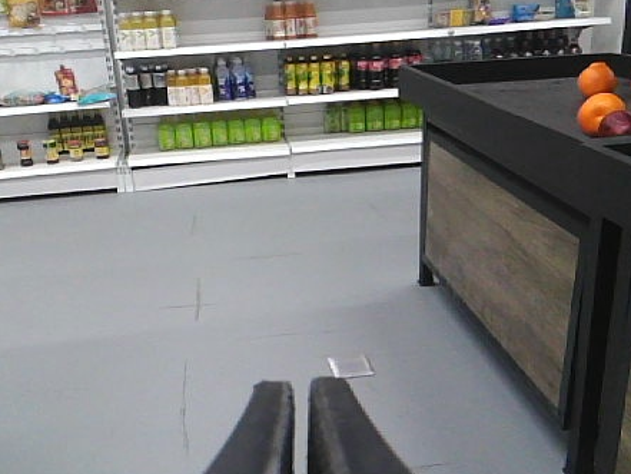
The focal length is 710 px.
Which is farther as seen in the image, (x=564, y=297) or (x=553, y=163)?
(x=564, y=297)

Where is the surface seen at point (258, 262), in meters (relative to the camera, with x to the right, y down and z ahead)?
(-0.231, 0.104, 2.850)

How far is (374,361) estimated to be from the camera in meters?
2.06

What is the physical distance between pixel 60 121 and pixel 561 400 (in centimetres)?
334.5

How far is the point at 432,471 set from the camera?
1.59m

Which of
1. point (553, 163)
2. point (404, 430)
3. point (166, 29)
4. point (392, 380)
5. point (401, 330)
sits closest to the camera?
point (553, 163)

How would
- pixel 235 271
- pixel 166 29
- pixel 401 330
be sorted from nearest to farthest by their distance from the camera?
pixel 401 330 < pixel 235 271 < pixel 166 29

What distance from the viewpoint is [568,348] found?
4.867 feet

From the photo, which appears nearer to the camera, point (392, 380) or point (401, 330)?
point (392, 380)

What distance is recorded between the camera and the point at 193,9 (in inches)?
159.84

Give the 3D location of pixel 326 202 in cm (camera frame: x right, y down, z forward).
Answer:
(5.7, -17.3, 357.8)

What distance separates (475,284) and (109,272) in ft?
4.96

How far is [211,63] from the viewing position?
13.476 feet

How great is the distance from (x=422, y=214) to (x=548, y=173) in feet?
3.52

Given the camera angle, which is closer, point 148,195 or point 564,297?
point 564,297

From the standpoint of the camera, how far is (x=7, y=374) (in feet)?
6.85

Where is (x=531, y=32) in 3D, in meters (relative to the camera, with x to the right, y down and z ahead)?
(1.264, -1.200, 4.254)

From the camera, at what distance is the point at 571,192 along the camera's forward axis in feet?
4.31

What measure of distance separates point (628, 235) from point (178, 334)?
4.868 feet

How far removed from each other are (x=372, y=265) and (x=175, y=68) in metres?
1.97

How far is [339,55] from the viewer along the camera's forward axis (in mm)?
4175

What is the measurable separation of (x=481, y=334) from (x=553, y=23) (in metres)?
2.57

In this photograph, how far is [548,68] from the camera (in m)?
2.35
